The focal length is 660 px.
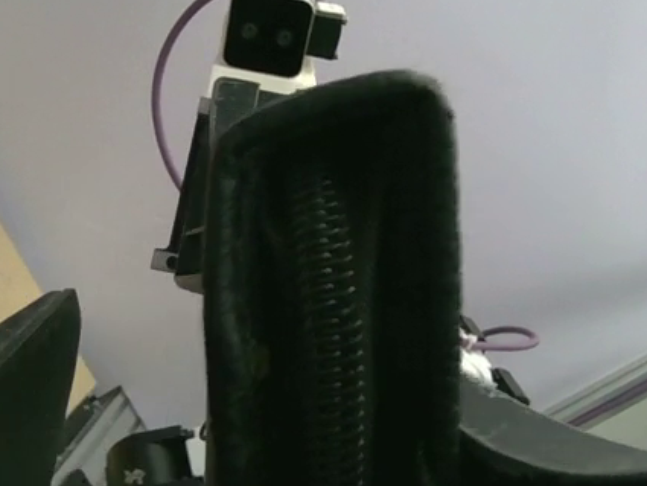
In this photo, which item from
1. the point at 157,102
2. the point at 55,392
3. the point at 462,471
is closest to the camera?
the point at 462,471

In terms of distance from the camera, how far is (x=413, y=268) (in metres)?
0.077

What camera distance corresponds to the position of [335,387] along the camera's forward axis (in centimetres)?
7.8

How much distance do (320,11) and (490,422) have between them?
0.281 meters

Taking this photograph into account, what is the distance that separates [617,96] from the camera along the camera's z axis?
31.18 inches

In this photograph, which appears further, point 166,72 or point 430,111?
point 166,72

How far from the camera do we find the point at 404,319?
7.8 cm

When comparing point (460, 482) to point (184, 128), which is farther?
point (184, 128)

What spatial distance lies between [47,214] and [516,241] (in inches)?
22.82

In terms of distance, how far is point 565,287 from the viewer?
2.695 feet

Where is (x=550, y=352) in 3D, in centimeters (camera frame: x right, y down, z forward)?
(26.8, 13.0, 83.2)

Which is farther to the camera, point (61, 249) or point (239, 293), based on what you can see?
point (61, 249)

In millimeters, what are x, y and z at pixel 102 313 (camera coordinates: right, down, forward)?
(-283, 90, 816)

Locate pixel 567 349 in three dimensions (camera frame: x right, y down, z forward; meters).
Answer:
(0.287, 0.126, 0.832)

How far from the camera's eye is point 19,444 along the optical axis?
0.341 feet

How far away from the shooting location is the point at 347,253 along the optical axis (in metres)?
0.077

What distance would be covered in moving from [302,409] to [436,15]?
767mm

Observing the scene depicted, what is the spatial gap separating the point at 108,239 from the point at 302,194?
2.546ft

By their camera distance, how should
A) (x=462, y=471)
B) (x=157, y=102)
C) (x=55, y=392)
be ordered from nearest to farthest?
(x=462, y=471) < (x=55, y=392) < (x=157, y=102)

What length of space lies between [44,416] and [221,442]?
53 millimetres

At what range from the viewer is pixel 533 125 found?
796 millimetres

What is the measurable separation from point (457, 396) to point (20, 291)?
756mm

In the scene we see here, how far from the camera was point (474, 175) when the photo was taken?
0.803 metres
